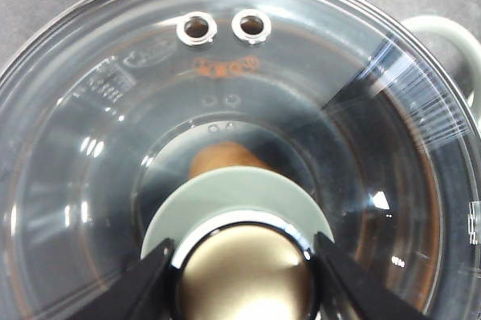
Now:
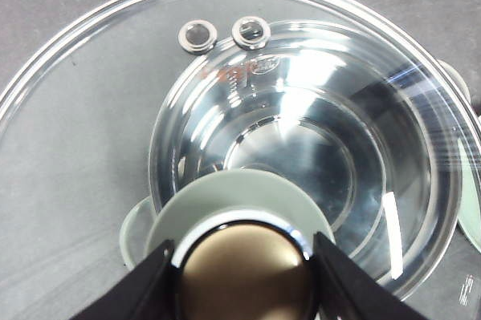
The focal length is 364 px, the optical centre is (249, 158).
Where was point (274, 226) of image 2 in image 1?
moved
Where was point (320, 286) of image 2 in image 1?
on the gripper
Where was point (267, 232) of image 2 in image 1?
moved
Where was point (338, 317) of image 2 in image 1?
on the gripper
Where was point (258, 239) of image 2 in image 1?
moved
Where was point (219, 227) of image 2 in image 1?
moved
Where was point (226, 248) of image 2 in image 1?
moved
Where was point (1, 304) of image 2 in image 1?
out of view
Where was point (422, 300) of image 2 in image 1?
hidden
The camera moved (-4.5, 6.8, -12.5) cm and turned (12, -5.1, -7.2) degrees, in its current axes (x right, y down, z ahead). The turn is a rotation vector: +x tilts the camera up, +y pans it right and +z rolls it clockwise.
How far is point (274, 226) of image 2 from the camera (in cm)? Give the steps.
In image 1: it moved, so can't triangulate
Depth by eye ≈ 10.8 cm
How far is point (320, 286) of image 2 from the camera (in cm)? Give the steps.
In image 1: it moves with the camera, so can't triangulate
Depth by eye ≈ 10.6 cm
